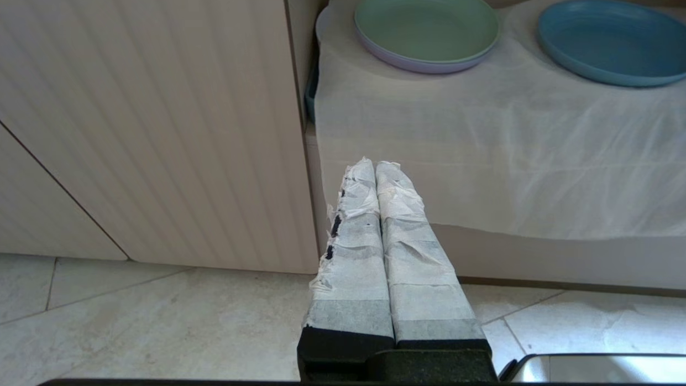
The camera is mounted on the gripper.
Of the two, the spot at pixel [189, 270] and the spot at pixel [53, 198], which one is farther back? Use a full sentence.

Measured from the camera, the farther of the spot at pixel [189, 270] and the spot at pixel [53, 198] is the spot at pixel [189, 270].

closer one? the spot at pixel [620, 62] / the spot at pixel [72, 300]
Use a full sentence.

Of the spot at pixel [620, 62] and the spot at pixel [72, 300], the one in front from the camera's view is the spot at pixel [620, 62].

Give an estimate of the distance between the spot at pixel [600, 149] and the spot at pixel [182, 153]. Use a full sentence.

The distance of the spot at pixel [600, 149] from the spot at pixel [182, 153] is about 21.4 inches.

